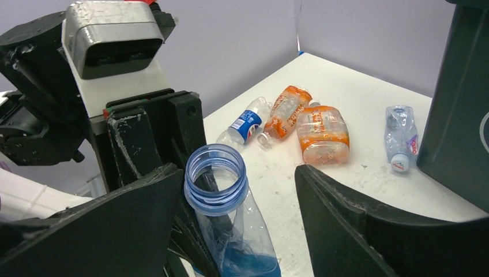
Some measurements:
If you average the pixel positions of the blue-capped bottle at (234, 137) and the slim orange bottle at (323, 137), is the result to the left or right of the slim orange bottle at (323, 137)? left
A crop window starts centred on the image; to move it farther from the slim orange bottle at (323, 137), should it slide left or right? left
